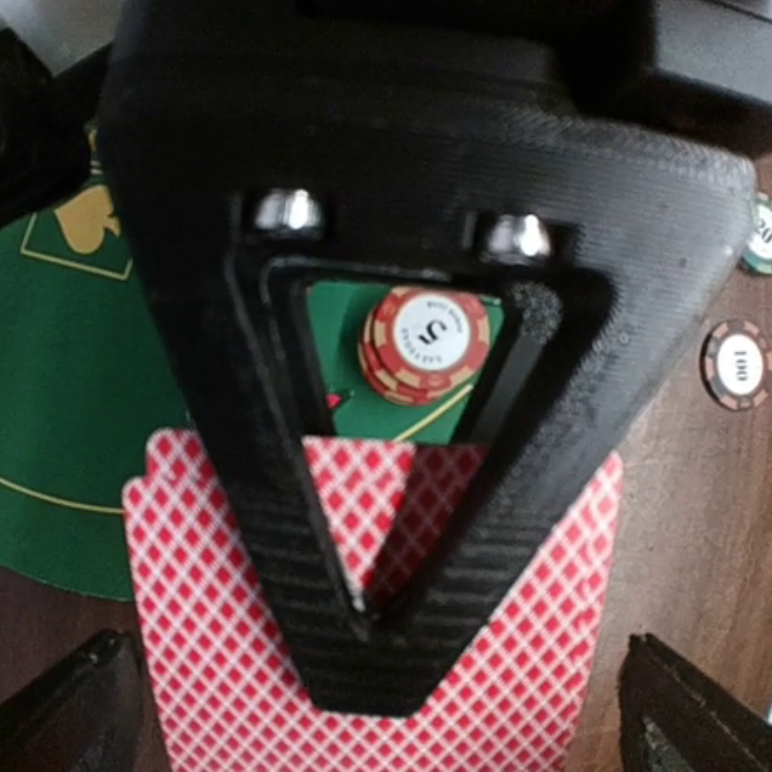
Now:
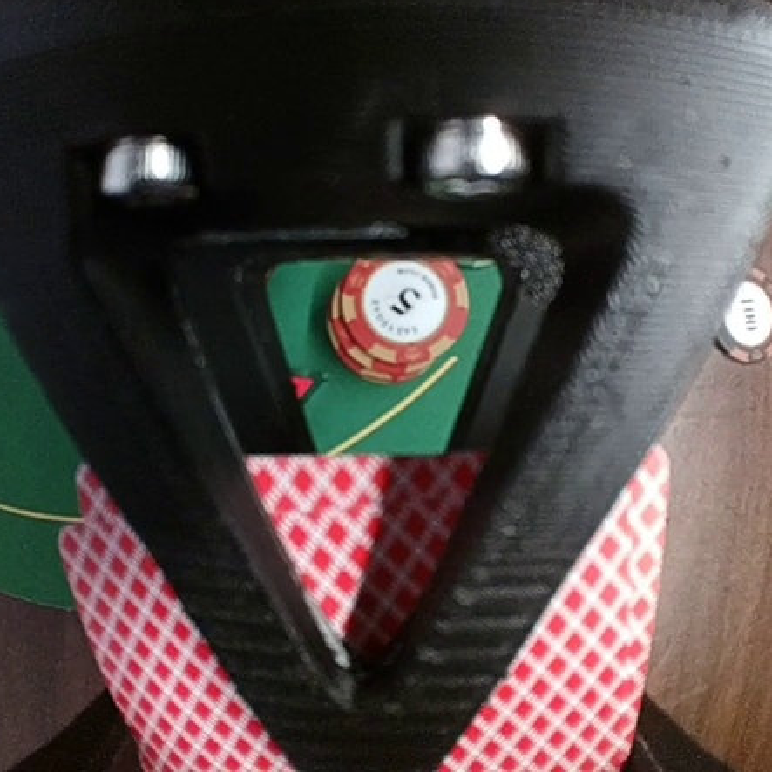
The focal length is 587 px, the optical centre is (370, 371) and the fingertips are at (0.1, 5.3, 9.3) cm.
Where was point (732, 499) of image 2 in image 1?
[712, 534]
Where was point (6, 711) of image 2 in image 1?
[10, 689]
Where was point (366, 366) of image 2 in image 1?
[391, 388]
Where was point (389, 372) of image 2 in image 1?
[411, 395]
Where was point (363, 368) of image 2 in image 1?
[387, 390]
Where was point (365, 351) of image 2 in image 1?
[391, 374]
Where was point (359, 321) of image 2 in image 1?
[389, 347]
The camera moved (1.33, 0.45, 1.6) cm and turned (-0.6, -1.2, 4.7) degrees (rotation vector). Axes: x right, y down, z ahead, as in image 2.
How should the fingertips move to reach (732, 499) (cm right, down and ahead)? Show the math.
In image 1: (712, 534)
Lens distortion: too large to triangulate
Depth ≈ 20.1 cm
Right of the camera ≈ 14.5 cm
Down from the camera ≈ 5.1 cm
From the fingertips = (right, down, depth) - fingertips = (14.5, 5.1, 20.1) - (0.1, 5.3, 9.3) = (14.4, -0.2, 10.8) cm
If I closed now, would that point be between the fingertips? no
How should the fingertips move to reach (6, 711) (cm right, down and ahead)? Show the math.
In image 1: (10, 689)
Lens distortion: too large to triangulate
Depth ≈ 19.5 cm
Right of the camera ≈ -16.1 cm
Down from the camera ≈ 15.0 cm
From the fingertips = (right, down, depth) - fingertips = (-16.1, 15.0, 19.5) - (0.1, 5.3, 9.3) = (-16.2, 9.7, 10.2) cm
If I closed now, would that point be between the fingertips? no
